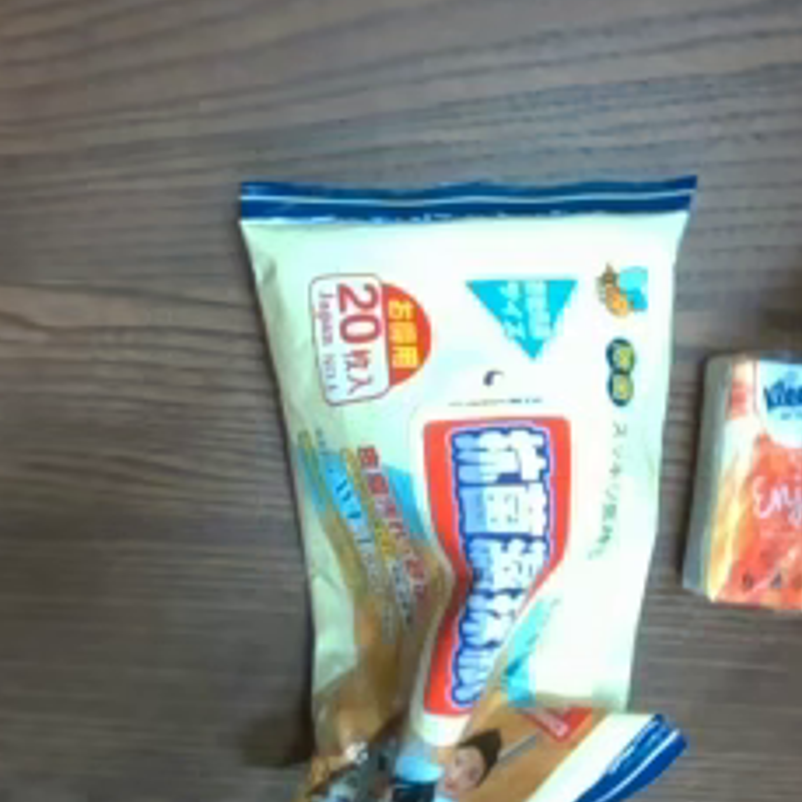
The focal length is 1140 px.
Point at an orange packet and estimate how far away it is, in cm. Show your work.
Position in the image: (782, 541)
Opposite edges: (775, 608), (801, 361)
Apparent size = √((801 - 775)² + (608 - 361)²) = 248 px
True size ≈ 7.5 cm
Distance from the camera = focal length · true size / apparent size = 1140 · 7.5 / 248 = 34.5 cm
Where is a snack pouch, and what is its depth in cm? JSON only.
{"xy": [464, 299], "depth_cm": 32.7}
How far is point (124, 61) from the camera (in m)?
0.356
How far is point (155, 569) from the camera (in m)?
0.364
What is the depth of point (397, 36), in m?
0.357
